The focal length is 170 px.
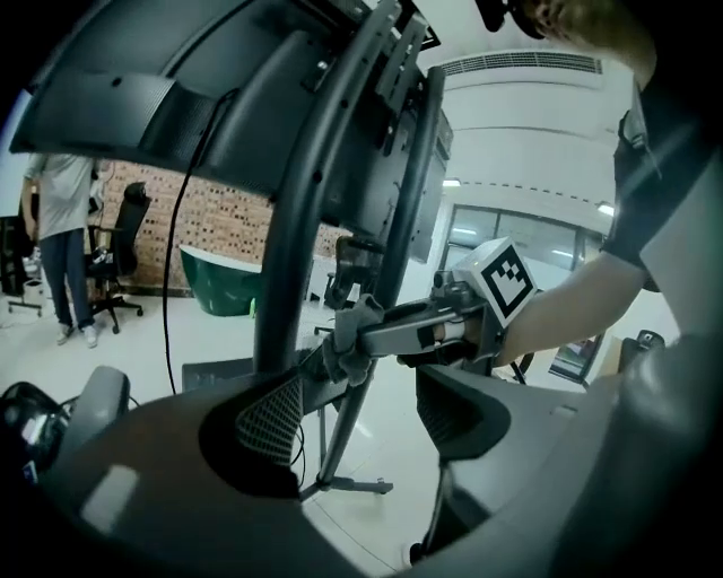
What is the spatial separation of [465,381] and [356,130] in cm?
39.2

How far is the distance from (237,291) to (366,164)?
1.922 m

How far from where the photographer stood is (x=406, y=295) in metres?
3.657

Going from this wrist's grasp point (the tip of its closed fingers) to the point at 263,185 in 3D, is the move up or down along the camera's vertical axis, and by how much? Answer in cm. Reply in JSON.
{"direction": "up", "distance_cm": 18.9}

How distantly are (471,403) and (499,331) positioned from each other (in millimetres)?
132

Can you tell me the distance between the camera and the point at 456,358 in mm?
162

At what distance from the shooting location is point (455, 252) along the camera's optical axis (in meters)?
3.283

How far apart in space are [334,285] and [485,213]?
11.290 feet

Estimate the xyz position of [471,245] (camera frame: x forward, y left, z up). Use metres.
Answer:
(3.074, -2.292, 0.827)

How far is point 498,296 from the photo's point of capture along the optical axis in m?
0.130

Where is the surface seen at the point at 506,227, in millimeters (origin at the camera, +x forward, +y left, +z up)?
(2638, -2883, 1147)

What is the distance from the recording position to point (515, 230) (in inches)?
99.57

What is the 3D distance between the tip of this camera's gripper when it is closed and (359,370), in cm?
4.6

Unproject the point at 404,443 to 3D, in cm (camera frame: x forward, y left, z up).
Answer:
(80.2, -27.8, -95.5)

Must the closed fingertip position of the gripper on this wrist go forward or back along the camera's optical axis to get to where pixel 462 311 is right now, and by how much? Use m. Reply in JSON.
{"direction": "forward", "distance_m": 0.030}

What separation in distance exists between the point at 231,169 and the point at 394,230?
0.271 metres

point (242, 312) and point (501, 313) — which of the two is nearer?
point (501, 313)

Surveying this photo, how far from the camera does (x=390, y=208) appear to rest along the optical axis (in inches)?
15.45

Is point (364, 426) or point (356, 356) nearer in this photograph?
point (356, 356)

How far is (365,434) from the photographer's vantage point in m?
0.834

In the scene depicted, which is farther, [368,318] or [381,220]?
[381,220]

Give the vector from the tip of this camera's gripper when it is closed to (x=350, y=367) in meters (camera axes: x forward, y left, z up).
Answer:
(0.039, 0.016, -0.022)

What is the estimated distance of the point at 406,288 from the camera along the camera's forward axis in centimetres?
366.8

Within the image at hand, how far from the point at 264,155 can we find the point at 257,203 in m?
2.383

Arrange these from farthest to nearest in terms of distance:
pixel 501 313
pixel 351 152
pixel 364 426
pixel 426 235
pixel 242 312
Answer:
pixel 242 312
pixel 364 426
pixel 426 235
pixel 351 152
pixel 501 313

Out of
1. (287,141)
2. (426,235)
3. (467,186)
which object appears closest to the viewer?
(287,141)

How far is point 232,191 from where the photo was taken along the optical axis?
1697 mm
